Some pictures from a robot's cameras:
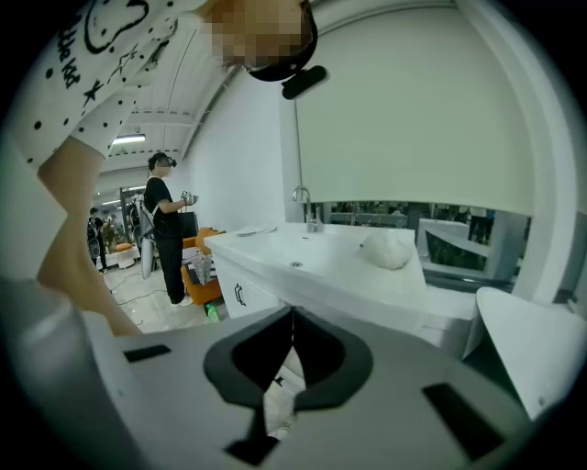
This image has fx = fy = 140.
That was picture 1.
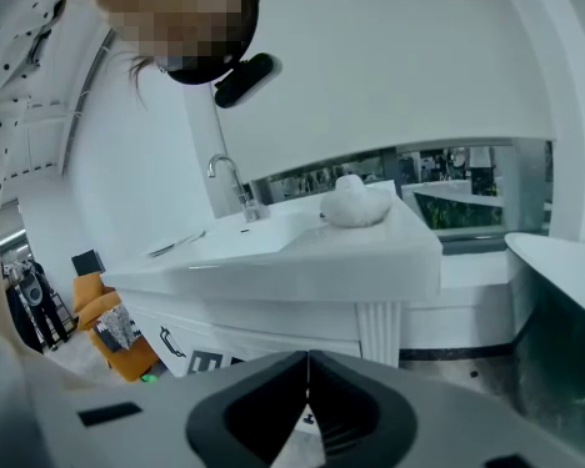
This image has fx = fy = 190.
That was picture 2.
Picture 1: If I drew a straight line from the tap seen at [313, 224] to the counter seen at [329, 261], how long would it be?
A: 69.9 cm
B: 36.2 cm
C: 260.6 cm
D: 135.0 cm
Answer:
B
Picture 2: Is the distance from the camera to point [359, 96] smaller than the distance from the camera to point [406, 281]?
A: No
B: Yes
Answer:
A
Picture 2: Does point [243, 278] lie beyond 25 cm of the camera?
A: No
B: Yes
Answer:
A
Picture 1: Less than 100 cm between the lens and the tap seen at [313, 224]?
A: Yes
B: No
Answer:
A
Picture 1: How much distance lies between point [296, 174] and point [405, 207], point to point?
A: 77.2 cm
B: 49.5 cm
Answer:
A
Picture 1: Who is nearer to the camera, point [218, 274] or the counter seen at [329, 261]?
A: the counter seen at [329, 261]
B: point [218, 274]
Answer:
A
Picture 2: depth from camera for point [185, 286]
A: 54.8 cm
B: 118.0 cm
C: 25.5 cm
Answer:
C
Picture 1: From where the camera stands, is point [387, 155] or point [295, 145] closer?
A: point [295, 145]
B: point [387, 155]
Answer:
B
